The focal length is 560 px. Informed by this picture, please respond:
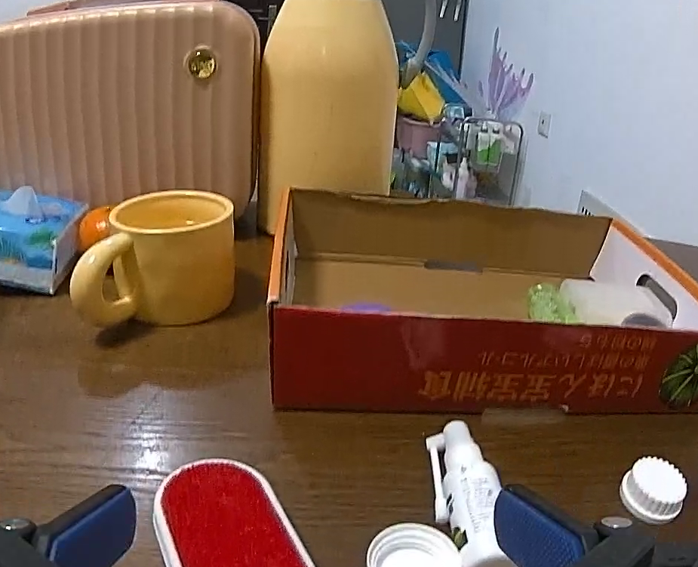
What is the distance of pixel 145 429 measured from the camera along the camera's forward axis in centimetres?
30.3

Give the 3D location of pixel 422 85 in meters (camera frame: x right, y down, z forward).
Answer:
(0.362, -0.972, 2.636)

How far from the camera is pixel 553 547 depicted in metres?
0.104

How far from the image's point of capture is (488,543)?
218mm

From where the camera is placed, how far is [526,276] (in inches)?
21.46

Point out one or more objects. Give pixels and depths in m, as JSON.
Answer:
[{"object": "yellow ceramic mug", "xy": [167, 257], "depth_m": 0.380}, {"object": "tall yellow thermos jug", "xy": [328, 81], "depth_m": 0.509}, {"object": "ribbed peach hard-shell case", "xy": [112, 89], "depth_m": 0.479}]

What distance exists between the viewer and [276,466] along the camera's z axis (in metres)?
0.287

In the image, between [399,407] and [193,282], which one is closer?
[399,407]

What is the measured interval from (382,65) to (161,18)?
0.214m

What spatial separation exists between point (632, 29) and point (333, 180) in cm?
125.1

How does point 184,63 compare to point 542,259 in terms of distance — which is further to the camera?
point 542,259

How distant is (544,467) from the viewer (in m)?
0.302

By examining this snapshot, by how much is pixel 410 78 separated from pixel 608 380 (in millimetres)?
366

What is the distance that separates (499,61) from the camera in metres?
2.350

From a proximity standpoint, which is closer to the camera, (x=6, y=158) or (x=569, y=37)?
(x=6, y=158)

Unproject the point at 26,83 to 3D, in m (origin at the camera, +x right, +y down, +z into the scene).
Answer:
(-0.307, -0.204, 0.460)

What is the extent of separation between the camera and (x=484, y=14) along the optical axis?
100.52 inches

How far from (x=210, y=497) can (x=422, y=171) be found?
8.203 feet
